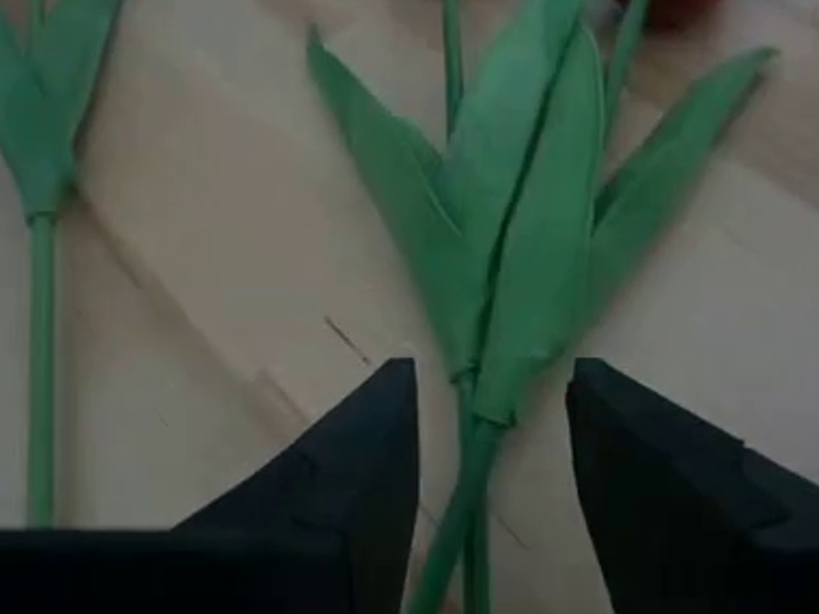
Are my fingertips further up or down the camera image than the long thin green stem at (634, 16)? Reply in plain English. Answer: The fingertips are further down in the camera image.
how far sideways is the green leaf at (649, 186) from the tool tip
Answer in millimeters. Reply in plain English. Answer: With respect to the gripper tips, the lateral displacement of the green leaf at (649, 186) is 35 mm right.
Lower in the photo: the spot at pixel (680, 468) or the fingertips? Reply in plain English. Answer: The spot at pixel (680, 468) is lower in the photo.
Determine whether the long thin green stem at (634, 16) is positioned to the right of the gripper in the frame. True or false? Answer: True
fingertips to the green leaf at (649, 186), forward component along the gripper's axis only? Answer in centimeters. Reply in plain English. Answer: Projected onto the approach axis, the distance from the fingertips to the green leaf at (649, 186) comes to 4.9 cm.
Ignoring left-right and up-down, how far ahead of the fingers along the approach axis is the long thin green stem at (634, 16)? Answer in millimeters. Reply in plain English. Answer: The gripper's remaining advance to be level with the long thin green stem at (634, 16) is 80 mm.
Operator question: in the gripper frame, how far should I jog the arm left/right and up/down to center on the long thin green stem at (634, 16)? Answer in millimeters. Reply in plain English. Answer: To line the gripper up with the long thin green stem at (634, 16) in its own frame, it should move 37 mm right and 53 mm up.
